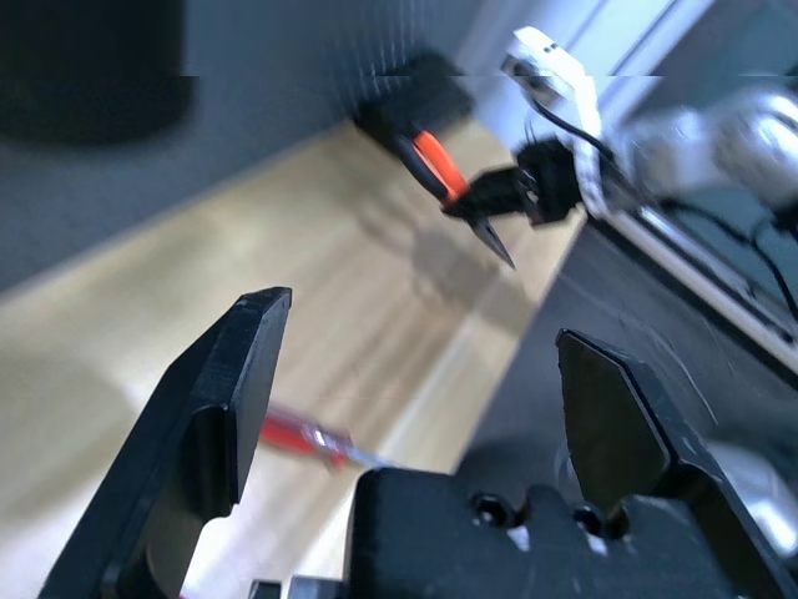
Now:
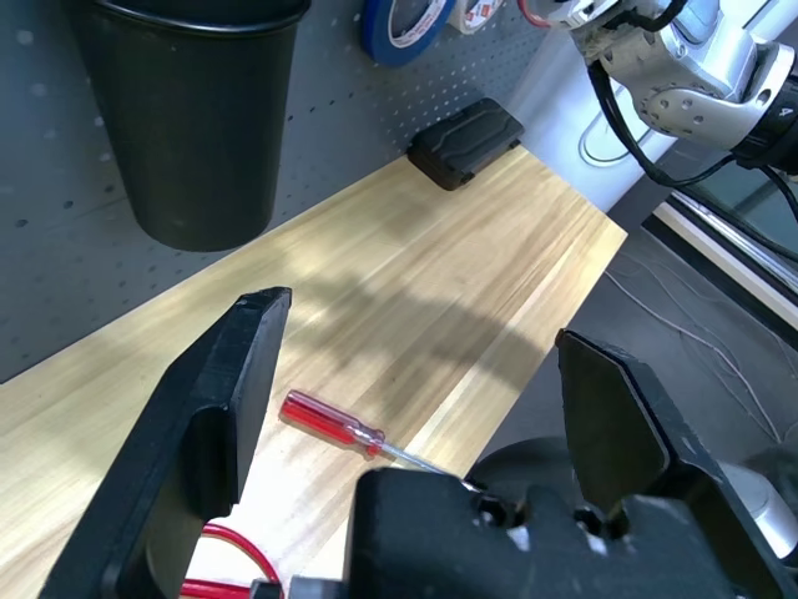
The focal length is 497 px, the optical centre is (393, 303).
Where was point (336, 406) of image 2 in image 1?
[289, 407]
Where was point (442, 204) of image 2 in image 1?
[393, 175]
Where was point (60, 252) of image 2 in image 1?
out of view
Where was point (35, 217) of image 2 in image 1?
out of view
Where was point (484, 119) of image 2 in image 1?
[435, 88]
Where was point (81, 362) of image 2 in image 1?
out of view
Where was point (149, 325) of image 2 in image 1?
[34, 315]
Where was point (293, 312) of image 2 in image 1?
[229, 296]
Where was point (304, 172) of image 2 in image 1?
[237, 125]
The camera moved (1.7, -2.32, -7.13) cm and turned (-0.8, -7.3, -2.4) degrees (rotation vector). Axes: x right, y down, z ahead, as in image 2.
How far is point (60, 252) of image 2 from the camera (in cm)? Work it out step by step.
Same point in image 1: out of view, so can't triangulate
Depth by eye ≈ 27.6 cm
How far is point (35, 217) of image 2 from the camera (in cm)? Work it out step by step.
Same point in image 1: out of view, so can't triangulate
Depth by eye ≈ 24.6 cm
